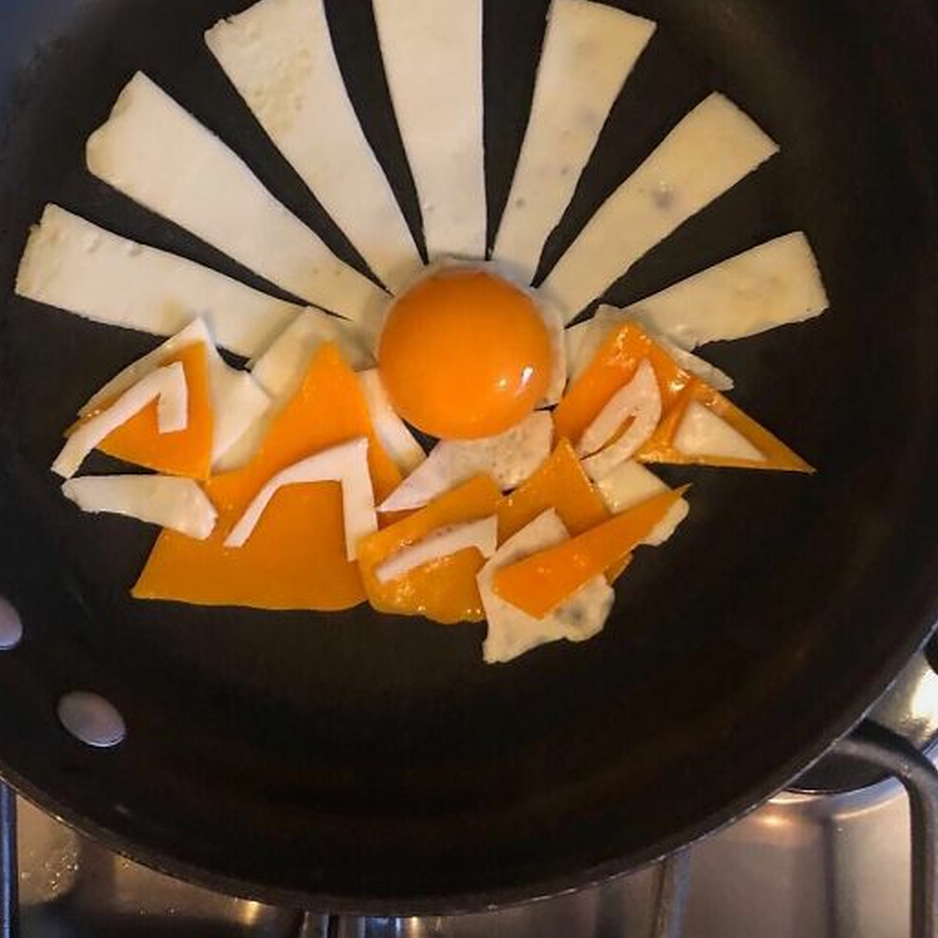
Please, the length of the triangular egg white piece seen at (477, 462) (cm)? Maybe 4 centimeters.
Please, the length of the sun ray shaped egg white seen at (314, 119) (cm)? Maybe 7 centimeters.
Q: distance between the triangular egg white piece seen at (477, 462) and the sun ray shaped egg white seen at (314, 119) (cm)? About 9 centimeters, straight-line.
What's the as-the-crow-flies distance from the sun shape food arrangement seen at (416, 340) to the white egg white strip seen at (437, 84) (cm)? I'd say 6 centimeters.
